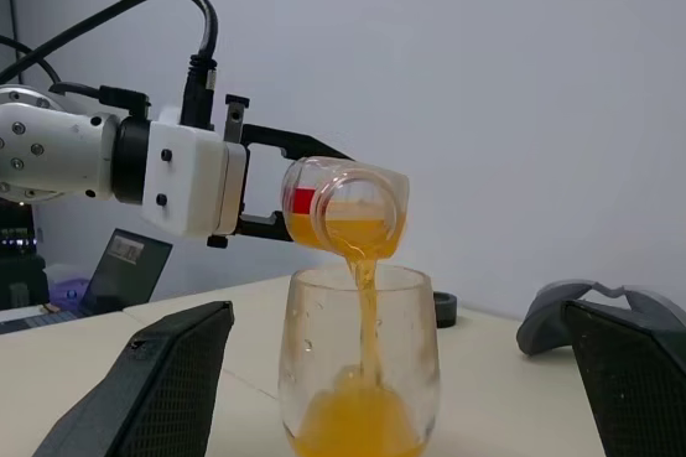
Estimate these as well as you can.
longest extent of the bottle at pixel 344,207 (cm) = 5.8
the bottle at pixel 344,207 camera distance (cm) = 20.7
the bottle at pixel 344,207_width (cm) = 4.0
